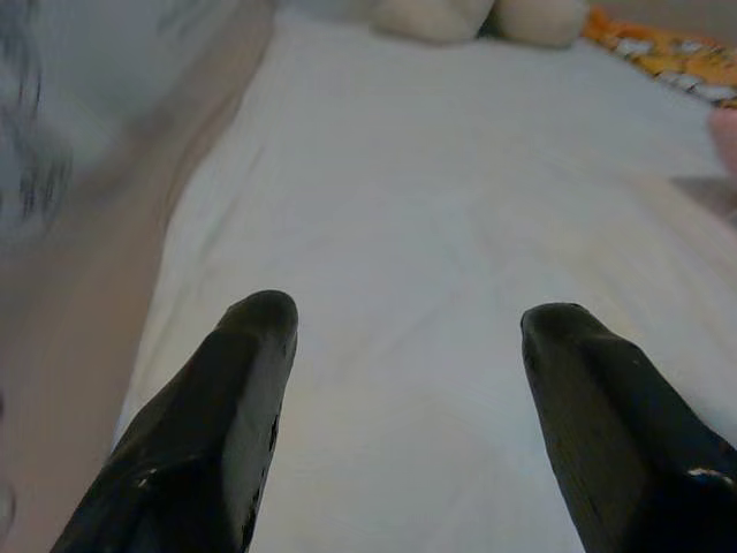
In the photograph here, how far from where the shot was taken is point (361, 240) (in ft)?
1.365

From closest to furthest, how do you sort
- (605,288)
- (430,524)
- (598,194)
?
1. (430,524)
2. (605,288)
3. (598,194)

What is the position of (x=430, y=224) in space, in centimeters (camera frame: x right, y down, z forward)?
(5.5, -5.3, 44.8)

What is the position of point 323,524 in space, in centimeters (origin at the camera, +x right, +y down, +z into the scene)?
(-2.4, 11.9, 23.0)

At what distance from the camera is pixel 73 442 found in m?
0.225

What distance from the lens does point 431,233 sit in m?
0.435

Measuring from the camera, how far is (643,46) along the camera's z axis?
1.146 m

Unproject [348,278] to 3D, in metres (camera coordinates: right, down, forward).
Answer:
(-0.018, -0.001, 0.373)

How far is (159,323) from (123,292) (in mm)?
31

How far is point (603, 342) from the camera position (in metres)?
0.079

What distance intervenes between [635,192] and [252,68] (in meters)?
0.614

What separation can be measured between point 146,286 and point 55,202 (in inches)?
3.30

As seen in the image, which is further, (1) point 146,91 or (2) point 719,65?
(2) point 719,65

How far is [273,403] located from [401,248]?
332 mm

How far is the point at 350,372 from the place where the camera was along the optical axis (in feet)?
0.980

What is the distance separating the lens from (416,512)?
0.240 m

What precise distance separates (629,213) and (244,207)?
0.404m

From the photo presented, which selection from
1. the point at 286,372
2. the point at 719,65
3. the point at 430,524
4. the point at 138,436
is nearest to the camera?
the point at 138,436

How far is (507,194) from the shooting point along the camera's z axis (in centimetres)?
51.6

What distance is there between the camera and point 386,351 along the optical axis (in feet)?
1.034

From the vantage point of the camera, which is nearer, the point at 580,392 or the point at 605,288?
the point at 580,392

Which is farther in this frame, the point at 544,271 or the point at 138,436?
the point at 544,271

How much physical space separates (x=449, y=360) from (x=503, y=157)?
36.8 centimetres
